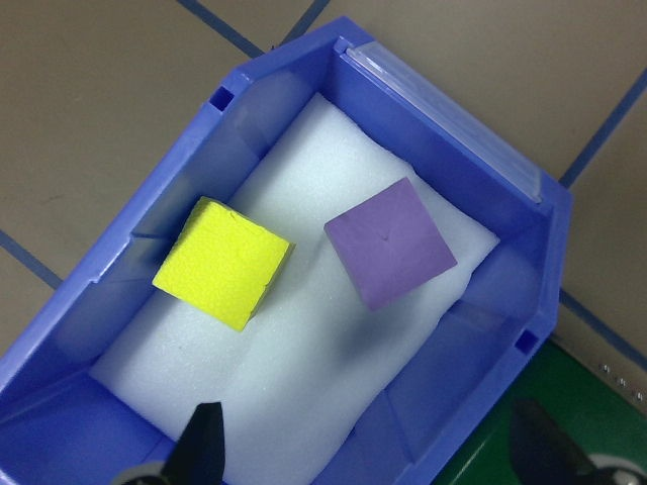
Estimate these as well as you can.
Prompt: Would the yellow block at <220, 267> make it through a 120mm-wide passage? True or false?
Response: true

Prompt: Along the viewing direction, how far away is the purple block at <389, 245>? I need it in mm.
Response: 280mm

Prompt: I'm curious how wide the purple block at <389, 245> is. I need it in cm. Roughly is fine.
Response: 6cm

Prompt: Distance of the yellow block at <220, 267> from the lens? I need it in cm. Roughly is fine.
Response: 27cm

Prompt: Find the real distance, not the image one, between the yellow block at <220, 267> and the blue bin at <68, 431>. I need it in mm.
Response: 136mm

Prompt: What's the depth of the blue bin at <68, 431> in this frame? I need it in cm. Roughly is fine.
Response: 28cm

